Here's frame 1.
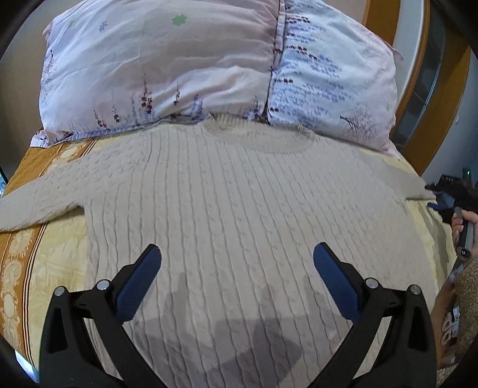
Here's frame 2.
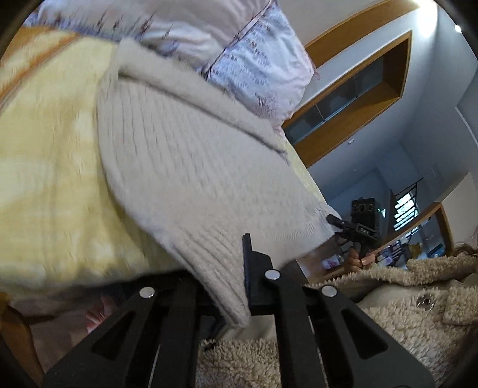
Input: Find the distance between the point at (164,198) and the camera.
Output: 12.2 centimeters
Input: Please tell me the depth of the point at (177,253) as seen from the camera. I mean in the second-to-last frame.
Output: 15.8 centimeters
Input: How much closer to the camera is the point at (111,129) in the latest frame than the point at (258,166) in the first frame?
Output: 14.2 centimeters
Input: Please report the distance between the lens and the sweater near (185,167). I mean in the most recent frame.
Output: 16.5 centimeters
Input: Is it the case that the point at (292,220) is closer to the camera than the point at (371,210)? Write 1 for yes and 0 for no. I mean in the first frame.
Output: 1
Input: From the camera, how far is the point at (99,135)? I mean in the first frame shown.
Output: 28.2 centimeters
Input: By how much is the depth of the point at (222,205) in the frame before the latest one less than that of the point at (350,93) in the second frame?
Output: 125.6 centimeters
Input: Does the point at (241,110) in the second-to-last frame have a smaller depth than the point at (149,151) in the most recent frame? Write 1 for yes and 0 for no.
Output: 0
